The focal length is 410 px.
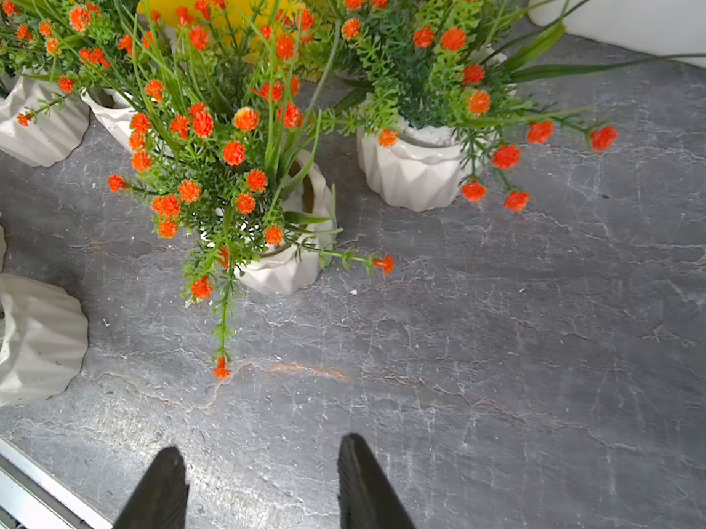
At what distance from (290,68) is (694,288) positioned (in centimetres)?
28.8

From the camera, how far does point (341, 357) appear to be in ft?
1.01

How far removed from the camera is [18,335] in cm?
23.8

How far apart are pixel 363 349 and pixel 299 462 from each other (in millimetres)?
86

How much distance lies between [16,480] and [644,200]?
501 mm

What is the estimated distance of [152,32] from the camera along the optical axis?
168 mm

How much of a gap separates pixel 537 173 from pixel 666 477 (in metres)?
0.18

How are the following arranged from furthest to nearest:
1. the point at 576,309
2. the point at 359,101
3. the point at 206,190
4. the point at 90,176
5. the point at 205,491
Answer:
the point at 90,176 → the point at 576,309 → the point at 205,491 → the point at 359,101 → the point at 206,190

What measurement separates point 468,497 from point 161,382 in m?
0.22

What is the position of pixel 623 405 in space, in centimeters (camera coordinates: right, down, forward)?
(15.6, 7.8, 30.1)

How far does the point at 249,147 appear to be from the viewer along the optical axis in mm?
171

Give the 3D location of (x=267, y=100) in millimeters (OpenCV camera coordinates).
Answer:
(-35, -62, 161)

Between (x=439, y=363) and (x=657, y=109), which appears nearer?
(x=439, y=363)

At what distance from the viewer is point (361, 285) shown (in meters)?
0.32

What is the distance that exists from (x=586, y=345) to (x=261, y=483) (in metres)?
0.23

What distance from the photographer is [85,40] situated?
0.655ft

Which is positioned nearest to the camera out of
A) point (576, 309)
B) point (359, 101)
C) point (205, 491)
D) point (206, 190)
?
point (206, 190)

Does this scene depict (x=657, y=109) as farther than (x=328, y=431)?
Yes

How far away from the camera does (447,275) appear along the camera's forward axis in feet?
1.04

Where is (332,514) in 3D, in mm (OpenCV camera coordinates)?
(-16, 154, 286)

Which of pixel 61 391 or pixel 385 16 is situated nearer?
pixel 385 16

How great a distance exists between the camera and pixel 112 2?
0.696ft

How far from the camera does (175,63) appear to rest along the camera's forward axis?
166 millimetres
